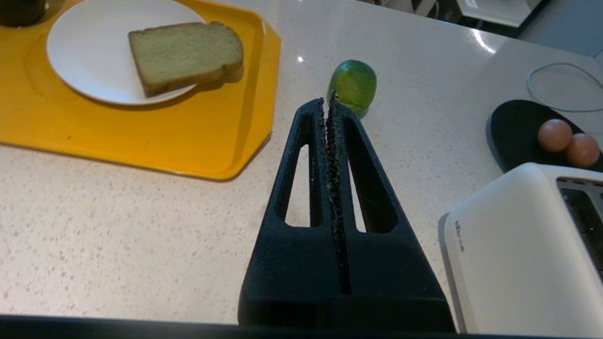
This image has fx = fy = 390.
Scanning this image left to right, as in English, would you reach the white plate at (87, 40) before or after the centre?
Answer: before
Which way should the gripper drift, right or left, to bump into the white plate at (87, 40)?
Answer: left
